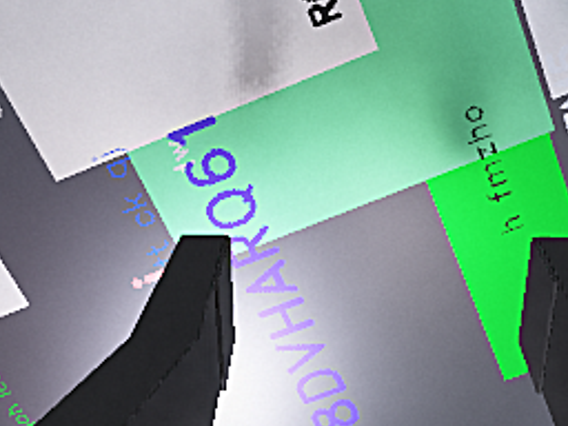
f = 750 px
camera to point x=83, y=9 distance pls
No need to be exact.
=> 17cm.
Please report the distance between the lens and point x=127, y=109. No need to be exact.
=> 18cm.
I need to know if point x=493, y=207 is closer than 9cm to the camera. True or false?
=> False.
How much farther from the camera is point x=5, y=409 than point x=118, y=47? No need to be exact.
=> 4cm.
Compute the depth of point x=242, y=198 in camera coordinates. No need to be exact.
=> 18cm.
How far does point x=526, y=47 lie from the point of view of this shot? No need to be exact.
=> 17cm.
